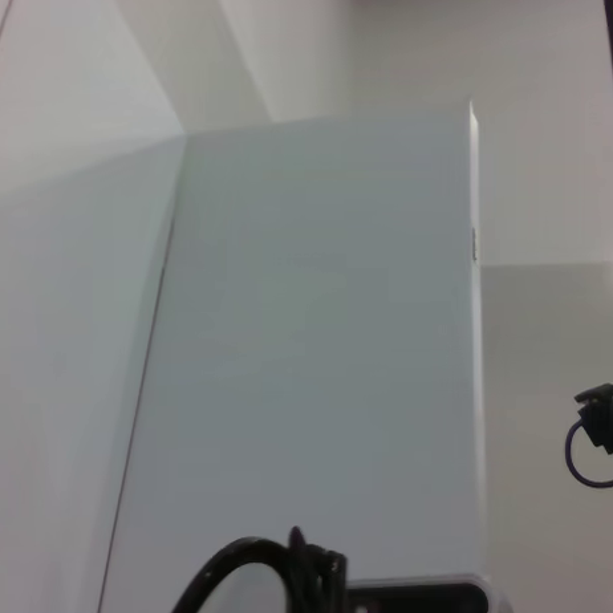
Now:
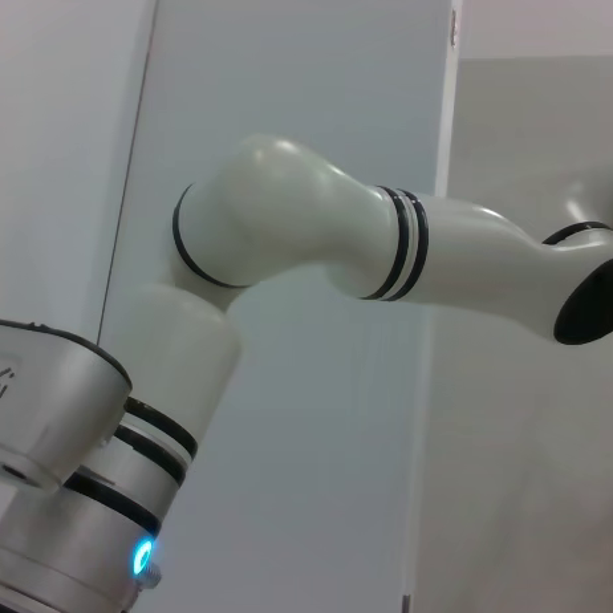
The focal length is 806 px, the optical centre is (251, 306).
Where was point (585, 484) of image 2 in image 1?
out of view
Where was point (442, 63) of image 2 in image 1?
[468, 279]
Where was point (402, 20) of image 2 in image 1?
[423, 238]
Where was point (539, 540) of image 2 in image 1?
out of view
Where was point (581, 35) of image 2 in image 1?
[573, 245]
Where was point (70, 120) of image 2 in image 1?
[84, 341]
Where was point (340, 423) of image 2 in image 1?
out of view
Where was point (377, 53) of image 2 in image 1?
[400, 270]
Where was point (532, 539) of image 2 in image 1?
out of view
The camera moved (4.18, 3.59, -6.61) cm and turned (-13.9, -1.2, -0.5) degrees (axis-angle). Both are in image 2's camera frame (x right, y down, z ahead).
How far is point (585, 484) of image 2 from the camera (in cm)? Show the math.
Same point in image 1: out of view, so can't triangulate
Estimated depth ≈ 160.6 cm
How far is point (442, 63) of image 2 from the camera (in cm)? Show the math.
Same point in image 1: (468, 279)
Lens distortion: small
Without the rotation = (468, 279) rotated by (13.9, 1.2, 0.5) degrees = (496, 79)
Disparity in x = 496 - 442 = 54 px
Pixels from centre = 496 - 251 = 245 px
Depth = (focal length * move right - pixels from centre * move ahead) / disparity = (806 * 4.18 - 245 * (-6.61)) / 54 = (3369.08 - (-1619.45)) / 54 = 4988.53 / 54 = 92.4 cm
